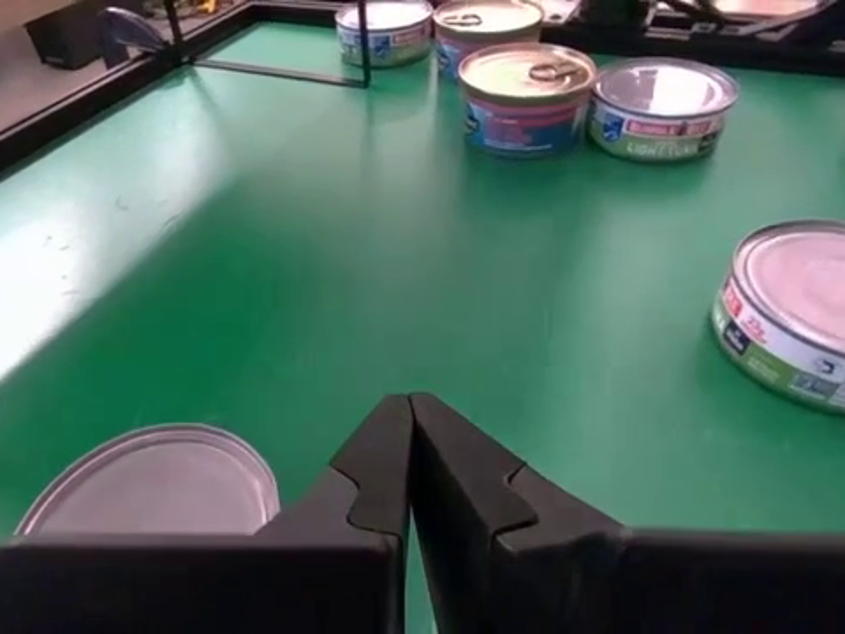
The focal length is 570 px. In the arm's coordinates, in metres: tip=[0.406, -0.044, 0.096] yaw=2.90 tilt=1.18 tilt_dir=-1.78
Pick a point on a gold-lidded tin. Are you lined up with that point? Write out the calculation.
Gold-lidded tin: pixel (532, 92)
Where the gripper would land if lowered vertically: (418, 619)
Offset right in the picture ≈ 0.089 m
Offset up in the picture ≈ 0.280 m
Picture right, in the arm's axes = (cos(yaw), sin(yaw)) = (cos(2.90), sin(2.90)) = (-0.971, 0.239)
Picture up, in the arm's axes = (-sin(yaw), cos(yaw)) = (-0.239, -0.971)
Move = offset right * picture right + offset up * picture up = 0.089 * (-0.971, 0.239) + 0.280 * (-0.239, -0.971) = (-0.153, -0.251) m
Goal = tip + move = (0.406, -0.044) + (-0.153, -0.251) = (0.253, -0.295) m
Length of the move = sqrt((-0.153)^2 + (-0.251)^2) = 0.294 m
Lined up (within 0.02 m)? 0.294 >= 0.02, so no
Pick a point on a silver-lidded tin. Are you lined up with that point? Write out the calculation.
Silver-lidded tin: pixel (155, 485)
Where the gripper would land if lowered vertically: (418, 619)
Offset right in the picture ≈ -0.081 m
Offset up in the picture ≈ 0.031 m
Picture right, in the arm's axes = (cos(yaw), sin(yaw)) = (cos(2.90), sin(2.90)) = (-0.971, 0.239)
Picture up, in the arm's axes = (-sin(yaw), cos(yaw)) = (-0.239, -0.971)
Move = offset right * picture right + offset up * picture up = -0.081 * (-0.971, 0.239) + 0.031 * (-0.239, -0.971) = (0.071, -0.049) m
Goal = tip + move = (0.406, -0.044) + (0.071, -0.049) = (0.477, -0.093) m
Length of the move = sqrt(0.071^2 + (-0.049)^2) = 0.086 m
Lined up (within 0.02 m)? 0.086 >= 0.02, so no
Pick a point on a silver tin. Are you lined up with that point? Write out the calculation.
Silver tin: pixel (661, 106)
Where the gripper would land if lowered vertically: (418, 619)
Offset right in the picture ≈ 0.165 m
Offset up in the picture ≈ 0.274 m
Picture right, in the arm's axes = (cos(yaw), sin(yaw)) = (cos(2.90), sin(2.90)) = (-0.971, 0.239)
Picture up, in the arm's axes = (-sin(yaw), cos(yaw)) = (-0.239, -0.971)
Move = offset right * picture right + offset up * picture up = 0.165 * (-0.971, 0.239) + 0.274 * (-0.239, -0.971) = (-0.226, -0.227) m
Goal = tip + move = (0.406, -0.044) + (-0.226, -0.227) = (0.180, -0.271) m
Length of the move = sqrt((-0.226)^2 + (-0.227)^2) = 0.320 m
Lined up (within 0.02 m)? 0.320 >= 0.02, so no
